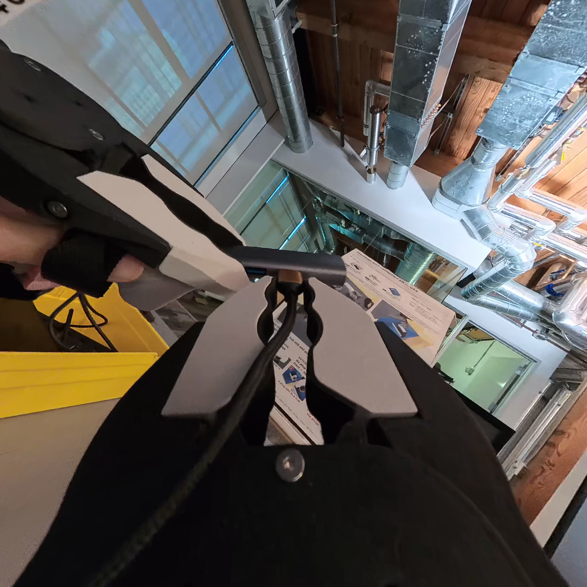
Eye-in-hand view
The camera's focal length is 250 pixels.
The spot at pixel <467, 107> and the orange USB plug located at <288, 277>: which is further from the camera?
the spot at pixel <467, 107>
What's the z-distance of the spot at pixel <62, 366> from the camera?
10.8 in
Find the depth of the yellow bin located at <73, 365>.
11.1 in
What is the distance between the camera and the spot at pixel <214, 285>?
5.1 in
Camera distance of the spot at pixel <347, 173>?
122.8 in
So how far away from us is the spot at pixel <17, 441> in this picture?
10.3 in
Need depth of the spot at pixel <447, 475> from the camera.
2.0 in
